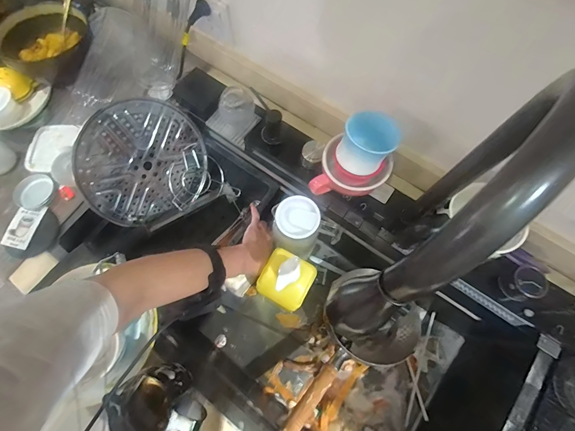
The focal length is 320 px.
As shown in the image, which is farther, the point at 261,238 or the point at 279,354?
the point at 279,354

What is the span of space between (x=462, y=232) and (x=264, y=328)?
1.875 ft

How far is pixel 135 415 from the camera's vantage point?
42.7 centimetres

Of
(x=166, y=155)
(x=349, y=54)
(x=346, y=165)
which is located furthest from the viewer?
(x=166, y=155)

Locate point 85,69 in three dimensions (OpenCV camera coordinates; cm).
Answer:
(-36.1, -26.2, 53.6)

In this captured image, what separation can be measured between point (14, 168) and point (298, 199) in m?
0.53

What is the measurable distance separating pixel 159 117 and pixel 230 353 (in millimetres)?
492

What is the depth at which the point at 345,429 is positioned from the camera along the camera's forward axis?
0.61m

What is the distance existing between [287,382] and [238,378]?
9.8 centimetres

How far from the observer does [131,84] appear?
582mm

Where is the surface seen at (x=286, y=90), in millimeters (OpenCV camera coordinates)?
(-3, -240, 599)

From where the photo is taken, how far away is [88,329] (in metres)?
0.24

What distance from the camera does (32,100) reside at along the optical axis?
1.879 feet

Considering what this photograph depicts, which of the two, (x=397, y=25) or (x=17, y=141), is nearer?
(x=397, y=25)

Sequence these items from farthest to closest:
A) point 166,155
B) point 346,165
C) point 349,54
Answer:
1. point 166,155
2. point 349,54
3. point 346,165

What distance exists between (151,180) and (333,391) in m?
0.54

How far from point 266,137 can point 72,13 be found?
46.5 cm

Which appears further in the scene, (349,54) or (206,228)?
(206,228)

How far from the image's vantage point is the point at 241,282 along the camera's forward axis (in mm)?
591

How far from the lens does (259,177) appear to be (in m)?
0.64

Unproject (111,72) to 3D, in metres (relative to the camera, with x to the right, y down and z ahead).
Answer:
(-0.331, -0.269, 0.564)

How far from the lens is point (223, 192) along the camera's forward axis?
684 mm

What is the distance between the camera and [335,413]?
24.45 inches
